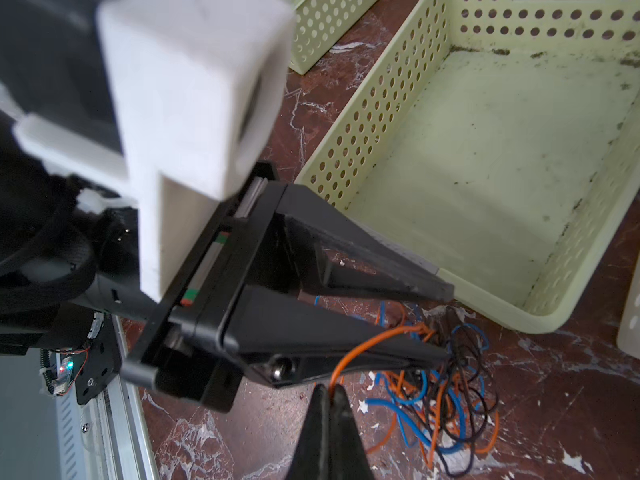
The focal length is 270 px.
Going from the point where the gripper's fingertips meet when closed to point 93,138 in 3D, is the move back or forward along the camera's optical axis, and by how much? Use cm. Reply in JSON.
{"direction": "back", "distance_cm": 4.1}

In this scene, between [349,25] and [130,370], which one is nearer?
[130,370]

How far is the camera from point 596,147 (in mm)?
232

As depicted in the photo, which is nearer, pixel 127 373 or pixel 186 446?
pixel 127 373

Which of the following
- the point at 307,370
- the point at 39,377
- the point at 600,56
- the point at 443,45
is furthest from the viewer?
the point at 39,377

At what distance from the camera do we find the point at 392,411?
0.224 metres

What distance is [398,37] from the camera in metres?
0.269

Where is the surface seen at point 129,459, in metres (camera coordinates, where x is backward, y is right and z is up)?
(-0.311, -0.217, -0.234)

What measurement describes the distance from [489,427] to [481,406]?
0.013 meters

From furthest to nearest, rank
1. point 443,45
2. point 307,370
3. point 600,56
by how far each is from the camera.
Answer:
point 443,45 > point 600,56 > point 307,370

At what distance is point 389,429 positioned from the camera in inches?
8.65

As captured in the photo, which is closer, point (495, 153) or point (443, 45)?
point (495, 153)

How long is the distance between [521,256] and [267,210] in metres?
0.224

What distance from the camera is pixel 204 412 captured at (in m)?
0.295

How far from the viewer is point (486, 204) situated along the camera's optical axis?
0.252 m

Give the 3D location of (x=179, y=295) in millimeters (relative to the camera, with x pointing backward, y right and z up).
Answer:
(-96, -49, -18)

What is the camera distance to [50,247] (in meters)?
0.107

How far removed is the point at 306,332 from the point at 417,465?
7.55 inches

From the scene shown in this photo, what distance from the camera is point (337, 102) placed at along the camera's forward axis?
1.286ft

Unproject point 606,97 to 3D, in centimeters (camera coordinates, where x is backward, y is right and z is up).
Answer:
(-24.3, 26.4, 12.3)

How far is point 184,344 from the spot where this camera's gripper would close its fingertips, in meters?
0.051

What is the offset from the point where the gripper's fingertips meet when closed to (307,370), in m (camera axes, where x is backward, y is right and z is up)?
(-0.028, -0.007, -0.004)

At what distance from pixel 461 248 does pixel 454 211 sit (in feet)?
0.119

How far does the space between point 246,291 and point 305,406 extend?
0.207m

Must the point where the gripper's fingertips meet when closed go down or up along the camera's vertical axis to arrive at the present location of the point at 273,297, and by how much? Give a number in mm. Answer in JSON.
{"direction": "up", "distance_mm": 32}

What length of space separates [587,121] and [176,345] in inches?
14.00

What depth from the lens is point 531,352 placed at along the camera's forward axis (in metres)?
0.202
